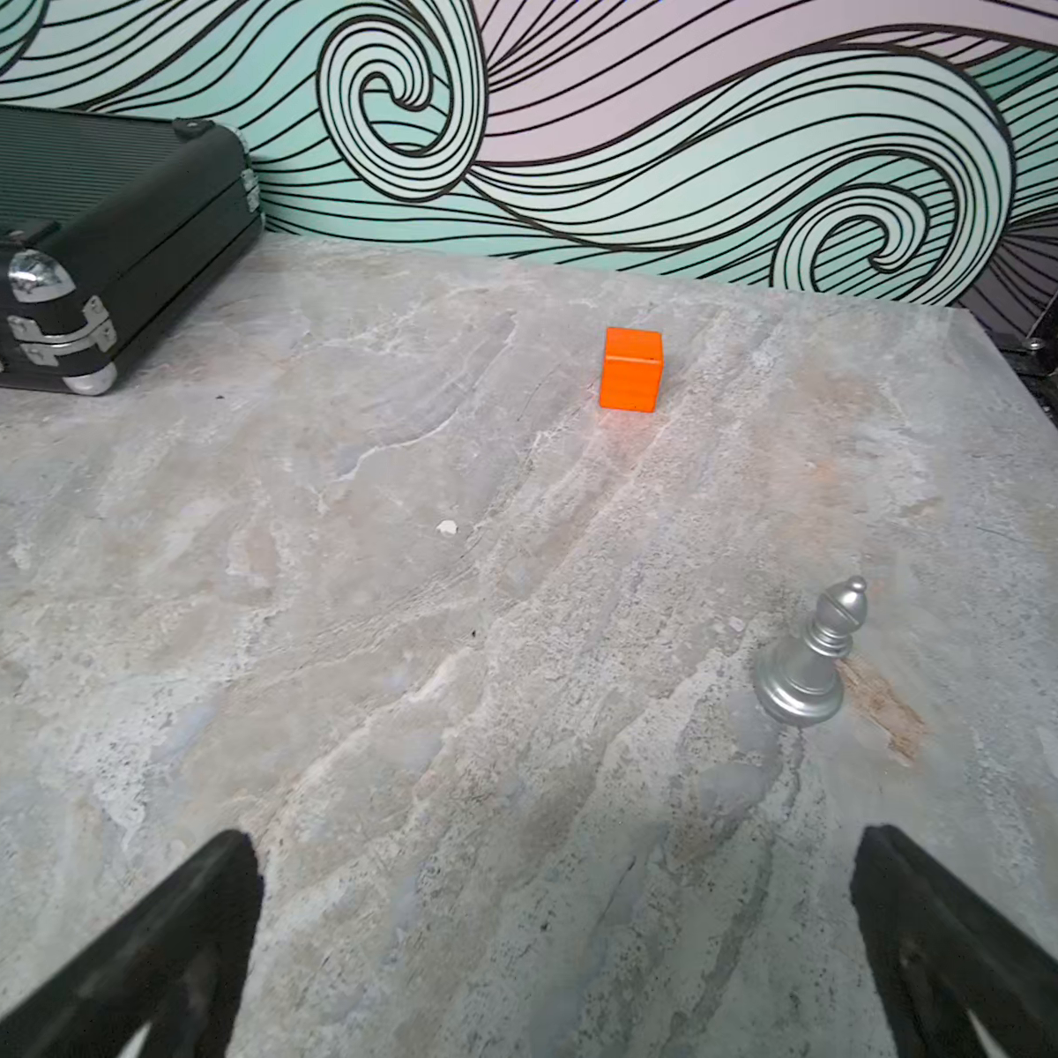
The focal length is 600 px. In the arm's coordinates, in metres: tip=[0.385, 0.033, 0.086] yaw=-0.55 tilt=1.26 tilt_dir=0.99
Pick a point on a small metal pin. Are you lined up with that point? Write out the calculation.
Small metal pin: at (799, 681)
Spot straight below the gripper: (520, 980)
Error right in the picture ≈ 0.089 m
Error up in the picture ≈ 0.076 m
Picture right, in the arm's axes = (cos(yaw), sin(yaw)) = (cos(-0.55), sin(-0.55)) = (0.853, -0.523)
Picture up, in the arm's axes = (-sin(yaw), cos(yaw)) = (0.523, 0.853)
Move = error right * picture right + error up * picture up = 0.089 * (0.853, -0.523) + 0.076 * (0.523, 0.853) = (0.116, 0.018) m
Goal = tip + move = (0.385, 0.033) + (0.116, 0.018) = (0.501, 0.051) m
Distance to move = sqrt(0.116^2 + 0.018^2) = 0.117 m
Lined up (within 0.02 m)? 0.117 >= 0.02, so no
